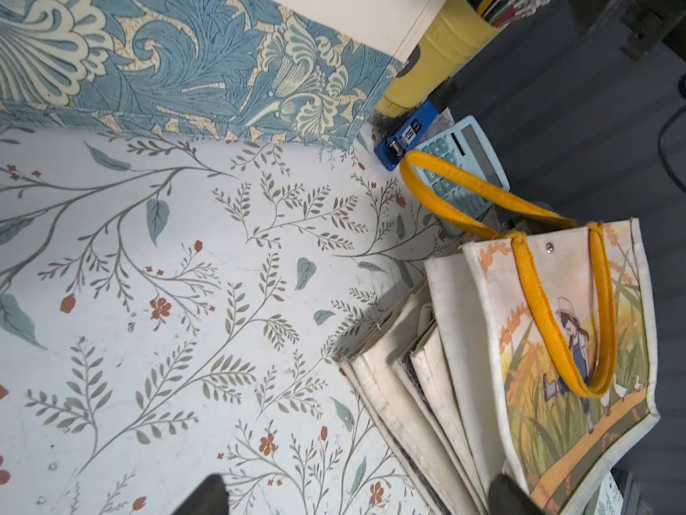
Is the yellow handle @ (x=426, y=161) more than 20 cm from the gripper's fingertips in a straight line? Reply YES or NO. YES
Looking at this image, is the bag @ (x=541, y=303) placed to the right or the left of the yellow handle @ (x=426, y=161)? Right
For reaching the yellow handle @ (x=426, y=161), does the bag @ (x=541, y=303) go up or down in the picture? Up
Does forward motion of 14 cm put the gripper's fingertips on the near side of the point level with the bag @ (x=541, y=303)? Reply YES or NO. YES
